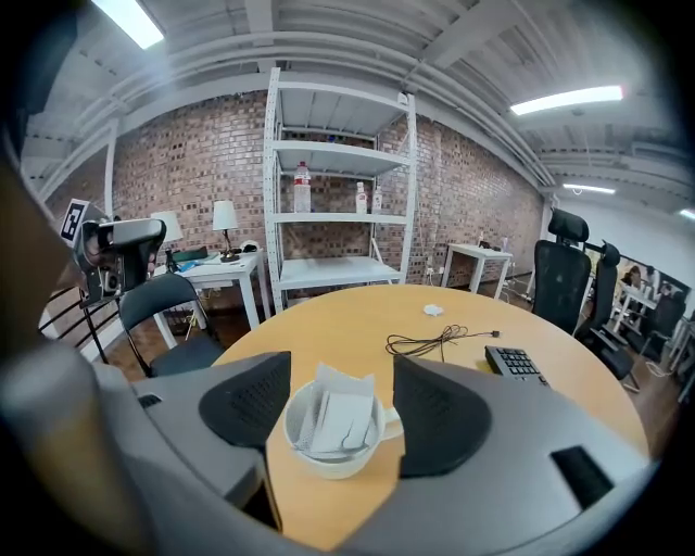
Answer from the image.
> Tell me how far into the scene pixel (x=456, y=230) sits, measured from the camera. I need it in m. Digits only.
1.95
> Tell me how far into the scene pixel (x=458, y=158) sits, measured from the camera. I need it in m. Digits only.
1.60
> Tell me how far into the scene pixel (x=343, y=194) sits, measured from the camera. I need it in m. Digits only.
1.49
> Tell me how far into the scene pixel (x=424, y=255) sits, measured from the camera. I need it in m. Digits only.
1.95
> Tell me how far into the scene pixel (x=202, y=323) sits, measured from the camera. I need it in m. Digits only.
1.33
> Tell me how far into the scene pixel (x=446, y=346) sits, measured from the camera. I need it in m. Digits only.
0.31
> I want to know how far pixel (x=223, y=290) is from the camera. I need it in m. Digits only.
1.60
> Give an estimate of the distance between pixel (x=343, y=194) and pixel (x=223, y=290). I need it in m. Digits only.
1.66
